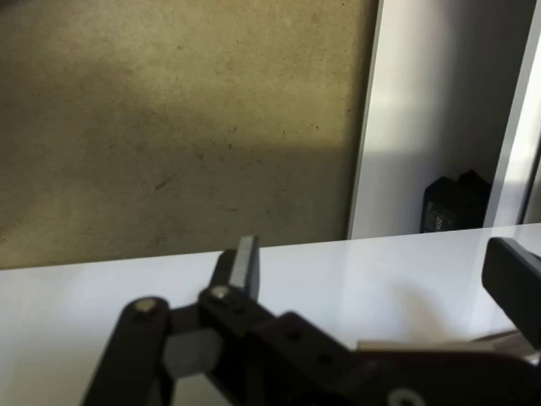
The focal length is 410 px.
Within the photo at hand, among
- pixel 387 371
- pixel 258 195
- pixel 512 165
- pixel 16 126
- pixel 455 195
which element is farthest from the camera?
pixel 258 195

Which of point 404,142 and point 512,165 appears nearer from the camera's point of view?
point 512,165

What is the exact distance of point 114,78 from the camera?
85.3cm

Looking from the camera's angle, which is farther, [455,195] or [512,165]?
[455,195]

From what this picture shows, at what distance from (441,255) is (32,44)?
0.812 m

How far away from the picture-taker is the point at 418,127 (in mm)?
972

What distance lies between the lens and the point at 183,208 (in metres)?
0.999

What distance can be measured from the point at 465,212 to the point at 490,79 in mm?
356

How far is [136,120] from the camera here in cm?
89.6

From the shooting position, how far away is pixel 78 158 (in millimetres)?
883

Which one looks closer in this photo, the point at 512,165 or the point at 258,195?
the point at 512,165

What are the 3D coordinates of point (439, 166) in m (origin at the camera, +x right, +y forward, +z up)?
(0.428, 1.023, 0.092)

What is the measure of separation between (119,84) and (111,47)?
0.071m

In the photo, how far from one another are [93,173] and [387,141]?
2.166 feet

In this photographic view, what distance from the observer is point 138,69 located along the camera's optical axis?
0.863m

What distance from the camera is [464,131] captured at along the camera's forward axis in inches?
39.68

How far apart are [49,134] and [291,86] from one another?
0.528 m

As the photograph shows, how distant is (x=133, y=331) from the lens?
0.329 feet

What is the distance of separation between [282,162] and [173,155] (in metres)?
0.267

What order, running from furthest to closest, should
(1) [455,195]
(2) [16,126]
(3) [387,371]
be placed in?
(1) [455,195] > (2) [16,126] > (3) [387,371]

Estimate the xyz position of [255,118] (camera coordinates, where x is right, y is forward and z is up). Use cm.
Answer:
(-3.5, 98.3, 20.0)

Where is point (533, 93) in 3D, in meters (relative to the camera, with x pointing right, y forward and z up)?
(0.355, 0.540, 0.148)

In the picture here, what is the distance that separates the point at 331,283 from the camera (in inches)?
11.93
